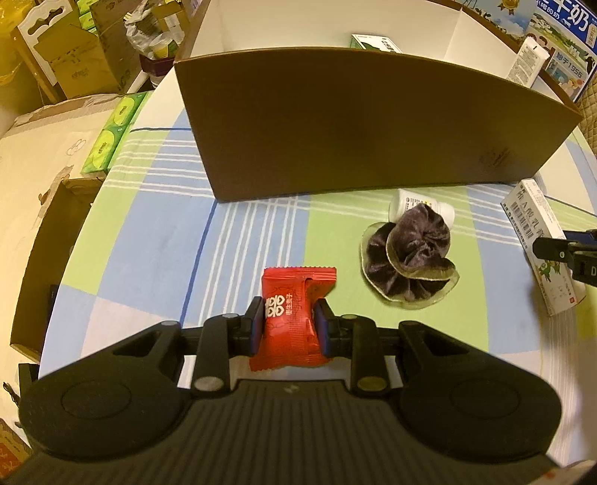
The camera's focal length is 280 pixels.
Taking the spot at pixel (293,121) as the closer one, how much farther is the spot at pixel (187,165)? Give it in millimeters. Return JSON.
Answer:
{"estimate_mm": 80}
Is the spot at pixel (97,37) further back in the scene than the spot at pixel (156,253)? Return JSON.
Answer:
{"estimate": true}
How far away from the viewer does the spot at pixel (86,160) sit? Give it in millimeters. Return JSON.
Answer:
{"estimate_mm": 468}
